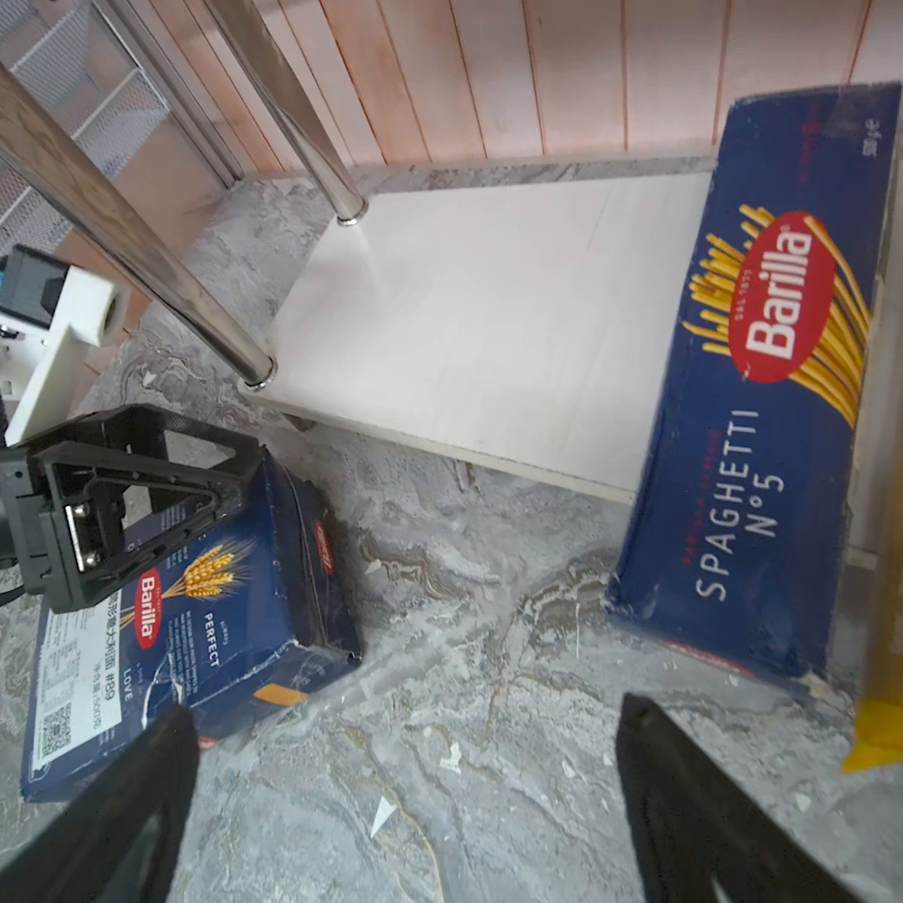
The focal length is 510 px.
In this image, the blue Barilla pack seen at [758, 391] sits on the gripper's right.
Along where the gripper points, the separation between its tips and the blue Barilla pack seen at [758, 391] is 12 centimeters.
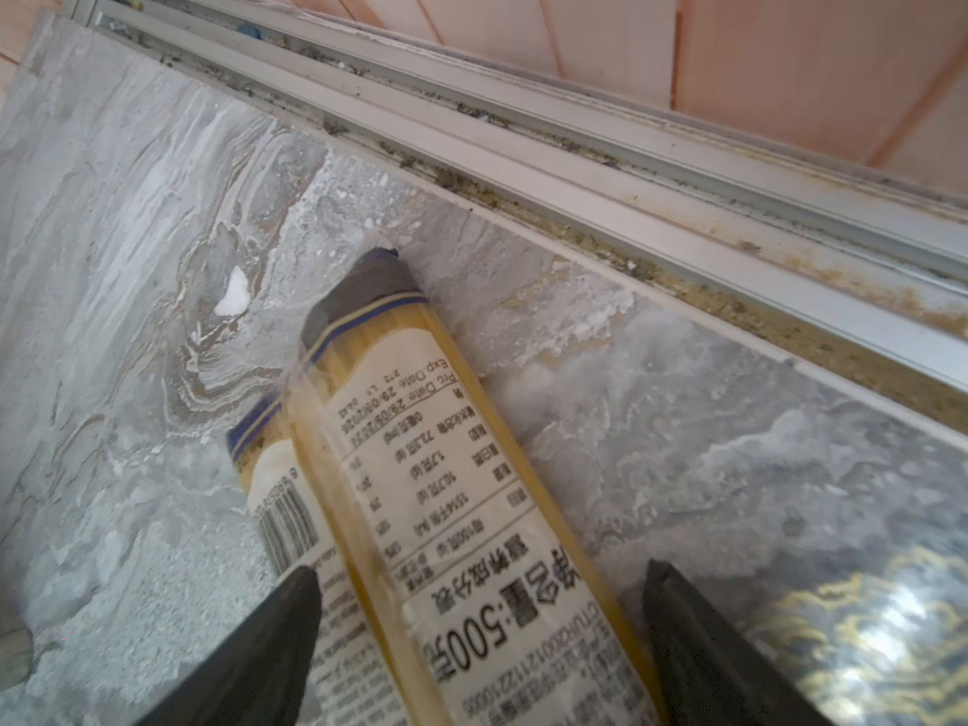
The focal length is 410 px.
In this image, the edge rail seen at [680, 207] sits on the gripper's right.
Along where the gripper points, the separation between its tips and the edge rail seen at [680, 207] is 9 centimeters.
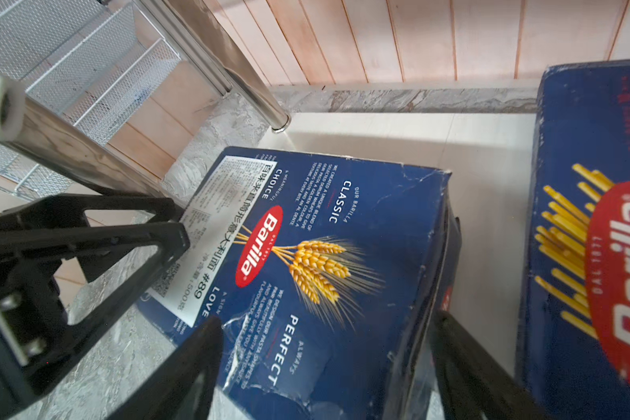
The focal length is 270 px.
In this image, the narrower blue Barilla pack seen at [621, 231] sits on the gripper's right.
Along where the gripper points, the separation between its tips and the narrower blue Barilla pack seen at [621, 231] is 4 centimeters.
